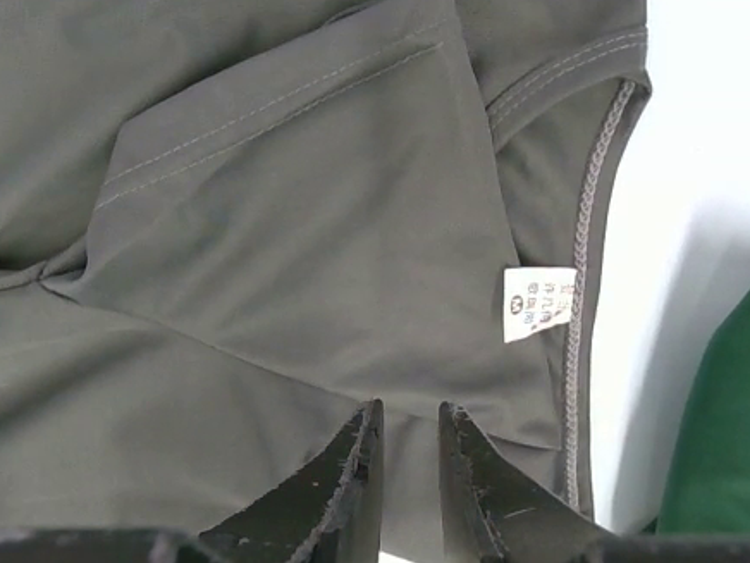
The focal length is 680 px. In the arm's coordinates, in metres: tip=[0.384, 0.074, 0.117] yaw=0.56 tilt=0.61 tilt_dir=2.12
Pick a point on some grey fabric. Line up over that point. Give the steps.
Grey fabric: at (207, 185)
Going straight down, the gripper lands at: (412, 312)
Offset right in the image ~ -0.067 m
Offset up in the image ~ 0.046 m
Image right, in the arm's axes = (cos(yaw), sin(yaw)) = (cos(0.56), sin(0.56)) = (0.847, 0.531)
Image up, in the arm's axes = (-sin(yaw), cos(yaw)) = (-0.531, 0.847)
Move = offset right * image right + offset up * image up = -0.067 * (0.847, 0.531) + 0.046 * (-0.531, 0.847) = (-0.081, 0.003) m
New position = tip + move = (0.384, 0.074) + (-0.081, 0.003) = (0.303, 0.077) m
Length of the move = sqrt((-0.081)**2 + 0.003**2) = 0.081 m
Lined up already (within 0.02 m)? 0.081 >= 0.02, so no
